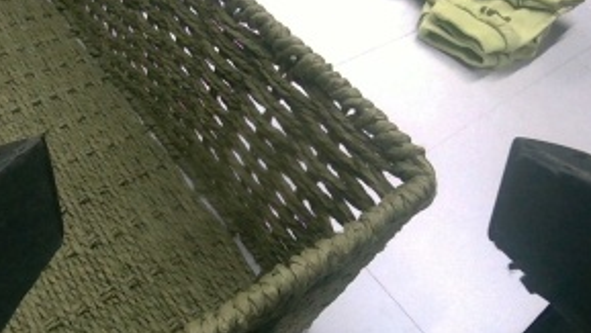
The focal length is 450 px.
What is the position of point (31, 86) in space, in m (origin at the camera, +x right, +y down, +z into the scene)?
(-0.157, -0.048, 0.250)

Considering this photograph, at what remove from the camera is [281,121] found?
159mm

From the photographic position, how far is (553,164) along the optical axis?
0.079 m

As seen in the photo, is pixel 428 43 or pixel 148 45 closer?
pixel 148 45

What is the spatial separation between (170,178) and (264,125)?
0.304 feet

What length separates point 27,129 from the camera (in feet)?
0.761

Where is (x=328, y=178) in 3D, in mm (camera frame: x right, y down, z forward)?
(10, 4, 149)

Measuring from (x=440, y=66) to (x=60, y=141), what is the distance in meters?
0.282

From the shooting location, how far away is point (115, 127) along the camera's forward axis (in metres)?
0.247

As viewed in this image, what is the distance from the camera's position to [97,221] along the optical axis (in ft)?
0.688

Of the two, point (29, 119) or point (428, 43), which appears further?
point (428, 43)

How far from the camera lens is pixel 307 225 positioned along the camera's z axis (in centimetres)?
17.2

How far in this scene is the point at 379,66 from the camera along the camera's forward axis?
346mm

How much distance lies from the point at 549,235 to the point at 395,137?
52mm

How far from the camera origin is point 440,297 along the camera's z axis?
0.237 meters

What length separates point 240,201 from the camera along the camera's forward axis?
0.207 m

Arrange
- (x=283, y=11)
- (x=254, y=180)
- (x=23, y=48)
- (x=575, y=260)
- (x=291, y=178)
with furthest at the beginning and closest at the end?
1. (x=283, y=11)
2. (x=23, y=48)
3. (x=254, y=180)
4. (x=291, y=178)
5. (x=575, y=260)

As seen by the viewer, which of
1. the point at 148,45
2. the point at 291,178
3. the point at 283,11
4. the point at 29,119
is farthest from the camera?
the point at 283,11

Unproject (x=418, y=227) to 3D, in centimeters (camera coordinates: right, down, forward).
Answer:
(6.9, 3.5, 26.1)

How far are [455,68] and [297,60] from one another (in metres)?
0.261

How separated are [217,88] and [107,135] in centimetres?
9.9

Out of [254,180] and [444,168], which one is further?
[444,168]

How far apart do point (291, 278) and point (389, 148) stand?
0.052 metres
